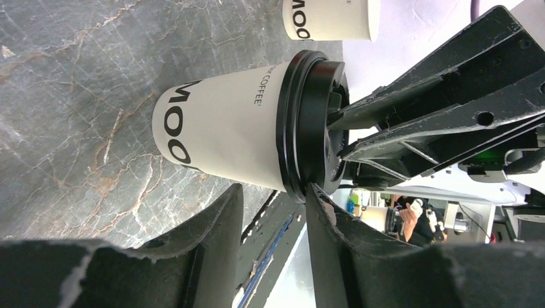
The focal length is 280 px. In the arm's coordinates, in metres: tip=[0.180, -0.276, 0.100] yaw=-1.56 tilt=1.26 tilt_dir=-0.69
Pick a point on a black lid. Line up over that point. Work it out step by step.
Black lid: at (315, 86)
Going straight down, the gripper lands at: (151, 178)
Gap right in the picture ~ 0.002 m
Gap up in the picture ~ 0.053 m
Picture right, in the arm's axes = (cos(yaw), sin(yaw)) = (cos(-1.56), sin(-1.56)) = (0.011, -1.000)
Picture up, in the arm's axes = (-sin(yaw), cos(yaw)) = (1.000, 0.011)
Move = gap right * picture right + gap up * picture up = 0.002 * (0.011, -1.000) + 0.053 * (1.000, 0.011) = (0.053, -0.001) m
Goal = tip + move = (0.180, -0.276) + (0.053, -0.001) = (0.233, -0.277) m
Distance to move = sqrt(0.053**2 + (-0.001)**2) = 0.053 m
Lined up to begin with (within 0.02 m)? 0.053 >= 0.02, so no
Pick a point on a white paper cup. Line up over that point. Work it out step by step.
White paper cup: at (331, 19)
Going straight down, the gripper lands at: (151, 178)
Gap right in the picture ~ 0.205 m
Gap up in the picture ~ 0.169 m
Picture right, in the arm's axes = (cos(yaw), sin(yaw)) = (cos(-1.56), sin(-1.56)) = (0.011, -1.000)
Picture up, in the arm's axes = (-sin(yaw), cos(yaw)) = (1.000, 0.011)
Move = gap right * picture right + gap up * picture up = 0.205 * (0.011, -1.000) + 0.169 * (1.000, 0.011) = (0.171, -0.203) m
Goal = tip + move = (0.180, -0.276) + (0.171, -0.203) = (0.351, -0.479) m
Distance to move = sqrt(0.171**2 + (-0.203)**2) = 0.265 m
Lined up to begin with (within 0.02 m)? 0.265 >= 0.02, so no
